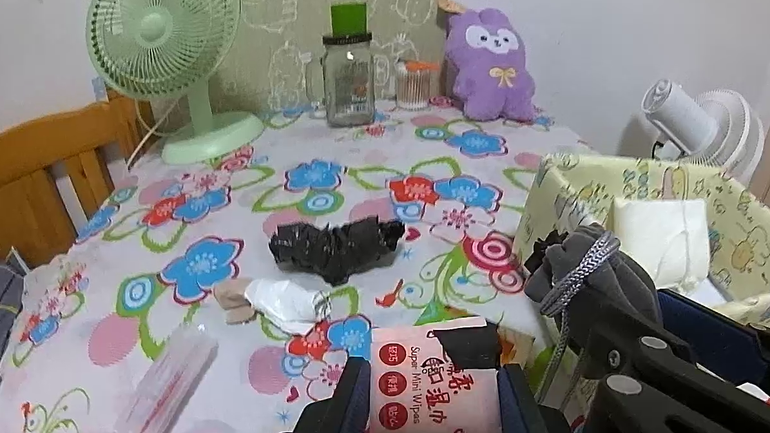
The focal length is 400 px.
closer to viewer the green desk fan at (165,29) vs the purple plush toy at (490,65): the green desk fan
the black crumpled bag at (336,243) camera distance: 29.6 cm
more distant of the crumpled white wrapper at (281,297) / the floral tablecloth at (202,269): the floral tablecloth
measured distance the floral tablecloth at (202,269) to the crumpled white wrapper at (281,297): 10.7 cm
